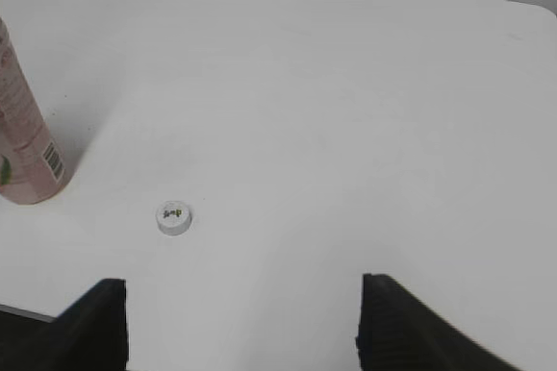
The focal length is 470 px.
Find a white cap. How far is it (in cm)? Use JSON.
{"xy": [173, 213], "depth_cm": 40.5}
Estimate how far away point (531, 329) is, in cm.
35.8
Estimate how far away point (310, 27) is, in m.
0.587
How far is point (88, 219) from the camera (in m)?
0.413
